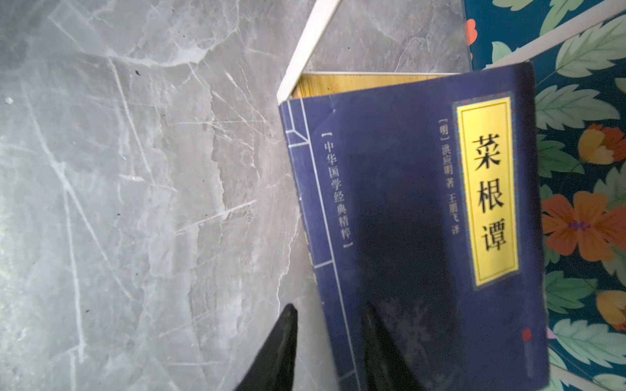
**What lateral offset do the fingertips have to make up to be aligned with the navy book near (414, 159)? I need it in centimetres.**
right 4.4

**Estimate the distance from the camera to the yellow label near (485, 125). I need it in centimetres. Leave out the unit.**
11.5

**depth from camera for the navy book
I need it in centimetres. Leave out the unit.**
10.7

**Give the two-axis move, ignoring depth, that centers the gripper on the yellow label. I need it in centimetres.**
right 8.4; up 6.3

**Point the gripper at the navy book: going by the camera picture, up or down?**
up

